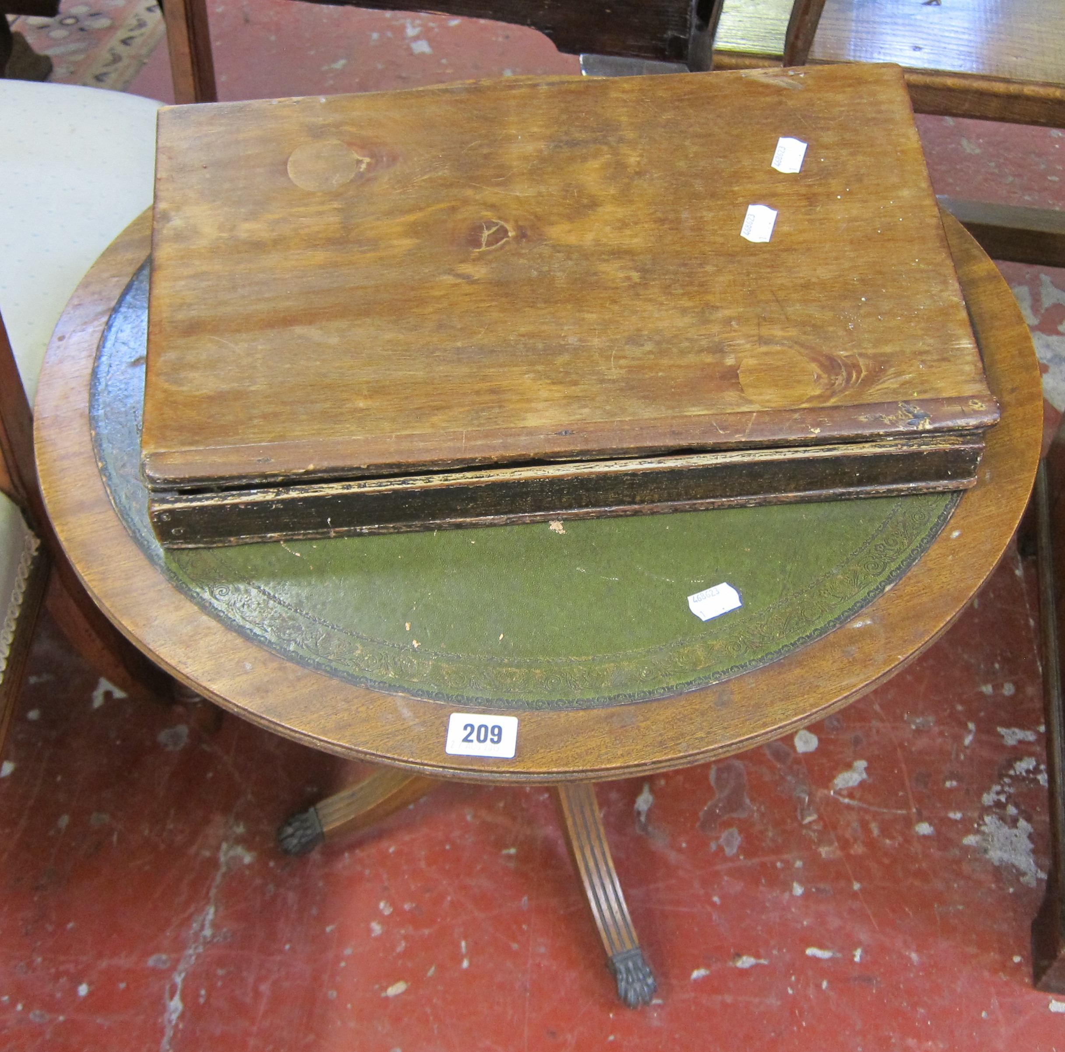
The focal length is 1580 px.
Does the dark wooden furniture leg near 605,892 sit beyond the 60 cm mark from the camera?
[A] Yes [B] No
A
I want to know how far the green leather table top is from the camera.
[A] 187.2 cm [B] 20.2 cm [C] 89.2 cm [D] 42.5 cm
C
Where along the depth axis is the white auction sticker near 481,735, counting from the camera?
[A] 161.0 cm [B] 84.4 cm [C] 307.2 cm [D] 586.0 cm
B
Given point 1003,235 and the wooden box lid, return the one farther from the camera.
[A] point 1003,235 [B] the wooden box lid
A
